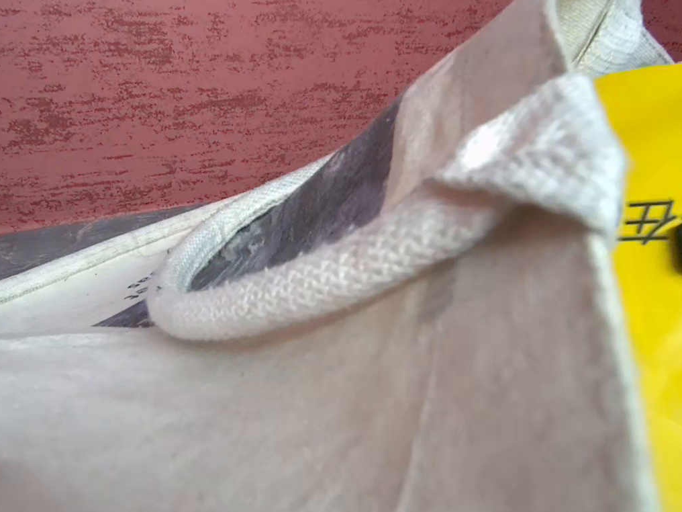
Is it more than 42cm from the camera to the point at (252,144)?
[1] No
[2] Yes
2

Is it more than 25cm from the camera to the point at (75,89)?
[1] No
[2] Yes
2

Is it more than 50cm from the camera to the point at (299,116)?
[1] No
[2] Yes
2

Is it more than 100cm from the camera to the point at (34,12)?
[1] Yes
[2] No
2

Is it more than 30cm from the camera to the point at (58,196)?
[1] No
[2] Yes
2

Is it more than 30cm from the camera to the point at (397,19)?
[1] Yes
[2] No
1

